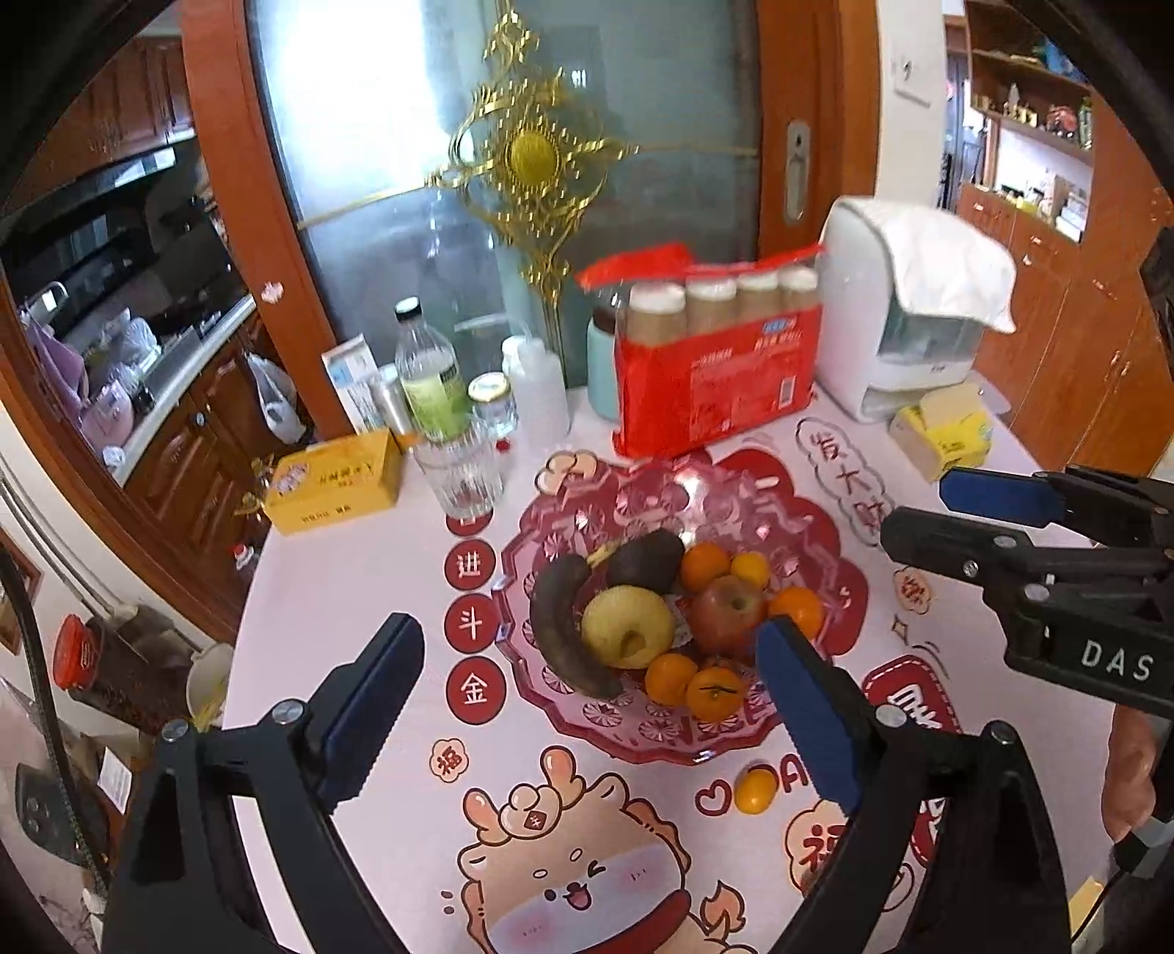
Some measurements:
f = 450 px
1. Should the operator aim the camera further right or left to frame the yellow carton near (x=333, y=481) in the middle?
Left.
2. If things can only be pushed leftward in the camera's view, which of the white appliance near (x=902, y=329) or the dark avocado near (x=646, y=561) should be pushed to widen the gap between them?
The dark avocado.
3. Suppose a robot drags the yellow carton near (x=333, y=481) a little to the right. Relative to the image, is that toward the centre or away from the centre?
Toward the centre.
